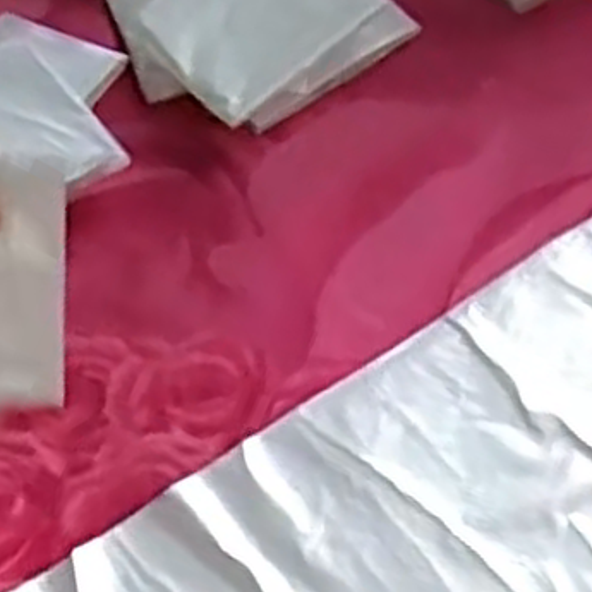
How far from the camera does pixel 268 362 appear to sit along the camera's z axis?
1.351 feet

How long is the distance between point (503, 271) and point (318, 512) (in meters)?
0.11

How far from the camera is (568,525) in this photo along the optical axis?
15.01 inches

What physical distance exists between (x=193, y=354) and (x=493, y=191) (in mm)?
127

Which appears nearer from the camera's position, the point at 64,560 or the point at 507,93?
the point at 64,560

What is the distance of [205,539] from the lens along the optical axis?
375 millimetres

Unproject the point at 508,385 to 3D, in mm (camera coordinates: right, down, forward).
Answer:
(71, 29, 404)

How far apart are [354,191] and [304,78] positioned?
0.161ft

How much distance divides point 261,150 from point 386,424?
4.76 inches

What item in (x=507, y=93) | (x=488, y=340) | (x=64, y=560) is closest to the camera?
(x=64, y=560)

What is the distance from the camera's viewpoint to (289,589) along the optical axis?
1.206 ft

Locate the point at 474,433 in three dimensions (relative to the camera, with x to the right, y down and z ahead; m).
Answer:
(0.058, 0.044, 0.395)

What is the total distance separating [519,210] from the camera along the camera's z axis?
1.449ft

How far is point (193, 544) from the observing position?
0.38 m

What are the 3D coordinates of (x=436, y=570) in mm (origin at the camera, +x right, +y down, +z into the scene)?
(43, 83, 373)

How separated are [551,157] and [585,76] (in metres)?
0.04

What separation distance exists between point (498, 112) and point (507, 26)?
0.05 m

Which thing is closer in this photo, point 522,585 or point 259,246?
point 522,585

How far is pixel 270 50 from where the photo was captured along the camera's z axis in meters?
0.44

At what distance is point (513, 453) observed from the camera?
392 mm

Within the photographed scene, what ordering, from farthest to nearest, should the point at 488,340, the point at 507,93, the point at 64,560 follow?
1. the point at 507,93
2. the point at 488,340
3. the point at 64,560

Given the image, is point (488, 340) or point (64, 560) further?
point (488, 340)

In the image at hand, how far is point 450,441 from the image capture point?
393mm
